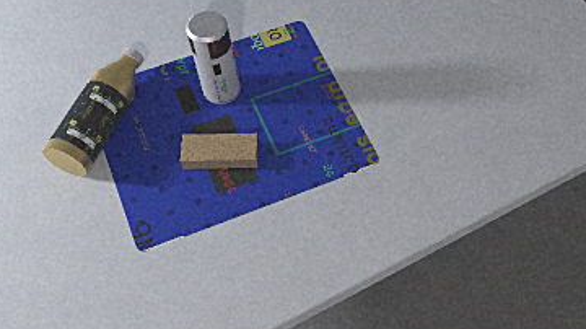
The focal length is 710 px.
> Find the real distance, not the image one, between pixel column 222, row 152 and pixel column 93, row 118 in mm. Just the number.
171
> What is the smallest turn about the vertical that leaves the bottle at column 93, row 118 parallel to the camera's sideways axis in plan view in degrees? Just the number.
68
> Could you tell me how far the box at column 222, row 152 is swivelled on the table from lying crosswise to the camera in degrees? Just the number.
1
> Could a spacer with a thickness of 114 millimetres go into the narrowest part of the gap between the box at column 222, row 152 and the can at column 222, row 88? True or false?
false
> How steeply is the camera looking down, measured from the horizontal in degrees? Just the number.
57
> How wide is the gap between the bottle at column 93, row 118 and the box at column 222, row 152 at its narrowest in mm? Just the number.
90
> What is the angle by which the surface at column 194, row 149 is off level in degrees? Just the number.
0
